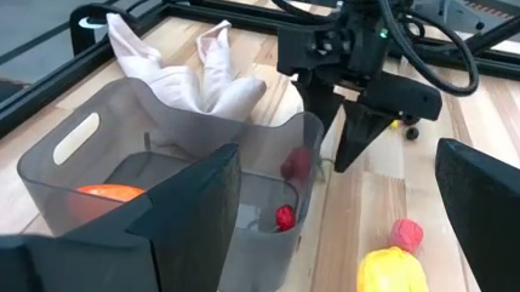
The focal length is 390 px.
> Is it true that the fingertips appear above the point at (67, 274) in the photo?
Yes.
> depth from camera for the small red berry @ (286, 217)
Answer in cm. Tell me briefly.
Close to 32.3 cm.
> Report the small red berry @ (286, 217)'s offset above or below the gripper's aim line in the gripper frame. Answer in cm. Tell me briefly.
15.4 cm down in the tool frame.
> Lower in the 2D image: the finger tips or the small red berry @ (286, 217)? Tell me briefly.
In the 2D image, the small red berry @ (286, 217) appears lower than the finger tips.
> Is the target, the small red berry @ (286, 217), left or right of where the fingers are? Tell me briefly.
Left.
